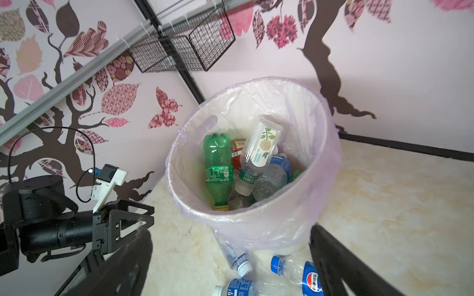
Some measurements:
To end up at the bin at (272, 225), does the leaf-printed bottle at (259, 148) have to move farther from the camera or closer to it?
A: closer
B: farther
A: closer
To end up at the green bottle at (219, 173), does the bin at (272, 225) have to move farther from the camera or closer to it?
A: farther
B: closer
A: farther
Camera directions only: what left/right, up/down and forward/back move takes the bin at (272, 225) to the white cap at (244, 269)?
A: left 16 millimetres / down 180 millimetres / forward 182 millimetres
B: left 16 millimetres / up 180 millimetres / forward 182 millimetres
A: left 16 millimetres / down 180 millimetres / forward 182 millimetres
